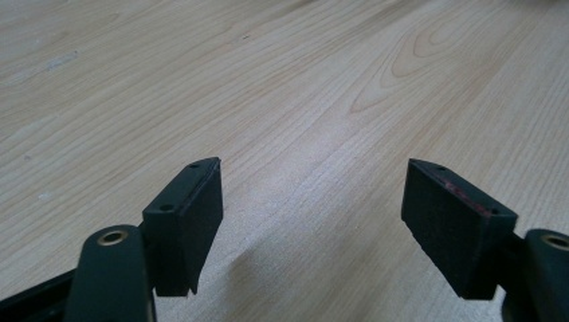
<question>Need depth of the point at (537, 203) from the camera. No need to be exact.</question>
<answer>13 centimetres</answer>
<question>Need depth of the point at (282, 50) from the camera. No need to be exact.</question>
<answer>21 centimetres</answer>
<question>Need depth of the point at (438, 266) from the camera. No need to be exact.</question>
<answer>8 centimetres</answer>
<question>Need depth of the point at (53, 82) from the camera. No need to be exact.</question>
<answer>19 centimetres</answer>
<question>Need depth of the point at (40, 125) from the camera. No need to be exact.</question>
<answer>17 centimetres</answer>
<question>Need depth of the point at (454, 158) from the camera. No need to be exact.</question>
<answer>15 centimetres</answer>
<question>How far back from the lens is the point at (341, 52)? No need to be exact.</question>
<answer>20 centimetres</answer>
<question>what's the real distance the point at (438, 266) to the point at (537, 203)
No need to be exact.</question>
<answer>9 centimetres</answer>
